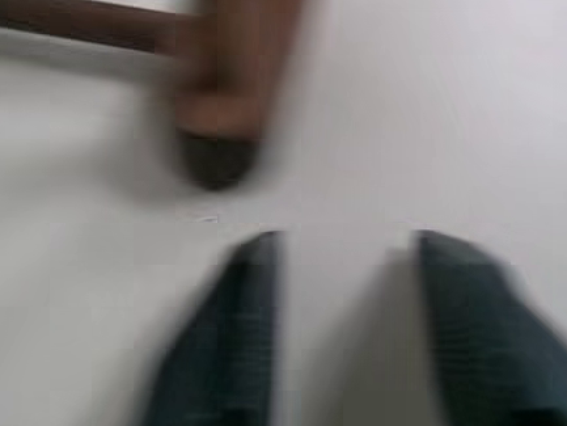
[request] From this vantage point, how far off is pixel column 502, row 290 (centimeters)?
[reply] It's 7.4 centimeters away.
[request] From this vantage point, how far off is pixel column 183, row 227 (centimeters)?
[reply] It's 10.7 centimeters away.
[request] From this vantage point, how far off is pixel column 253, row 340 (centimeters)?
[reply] It's 7.0 centimeters away.
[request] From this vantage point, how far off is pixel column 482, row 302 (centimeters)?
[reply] It's 7.3 centimeters away.
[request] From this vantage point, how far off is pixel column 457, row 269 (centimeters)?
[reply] It's 7.9 centimeters away.
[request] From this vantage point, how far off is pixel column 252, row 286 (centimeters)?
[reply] It's 7.8 centimeters away.
